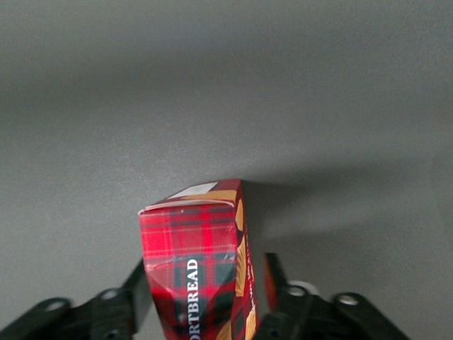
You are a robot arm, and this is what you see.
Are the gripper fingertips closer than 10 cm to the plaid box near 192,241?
Yes.

